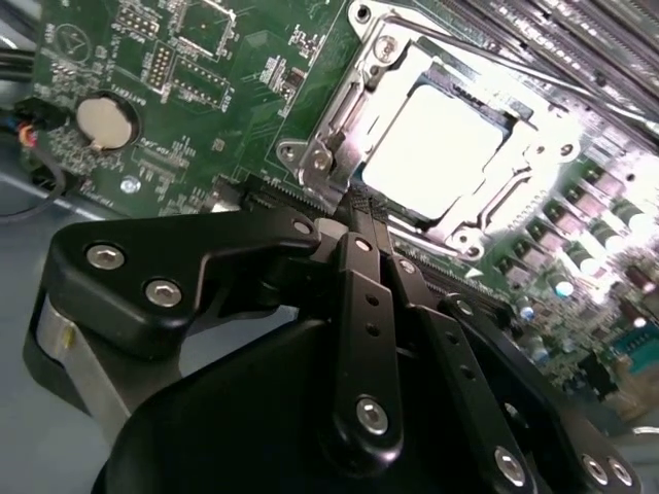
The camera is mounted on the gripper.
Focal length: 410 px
Operator: What is the distance between the camera and the cpu located at column 437, row 145? In cm, please.
Robot: 15.1 centimetres
Operator: The round coin battery located at column 107, row 124 — depth? In cm, please.
Robot: 15.3 centimetres
Operator: At what distance from the camera does the steel-framed socket located at column 340, row 124 appear? In cm, please.
Robot: 15.0 centimetres
Operator: Which of these two is further from the camera: the surface at column 418, row 471, the surface at column 599, row 389?
Robot: the surface at column 599, row 389
Operator: How far apart are the surface at column 557, row 285 and the cpu located at column 437, row 145 in real space, point to point? In cm, please.
Robot: 9.2 centimetres
Operator: Which sits closer to the camera, the surface at column 270, row 53 or the surface at column 574, row 319, in this frame?
Robot: the surface at column 270, row 53
Operator: Quick one: depth of the surface at column 571, row 45? In cm, please.
Robot: 13.7 centimetres
